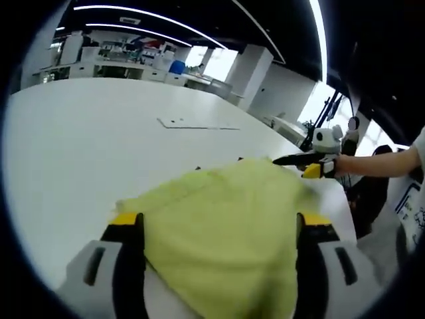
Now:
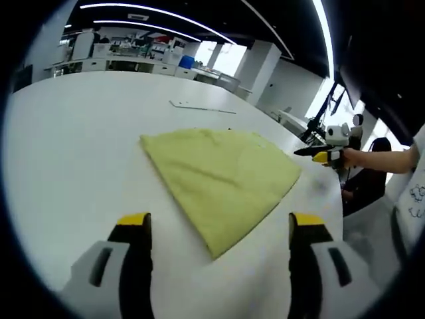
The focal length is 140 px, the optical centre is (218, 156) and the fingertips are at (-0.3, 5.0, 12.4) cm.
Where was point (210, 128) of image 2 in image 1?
[218, 165]
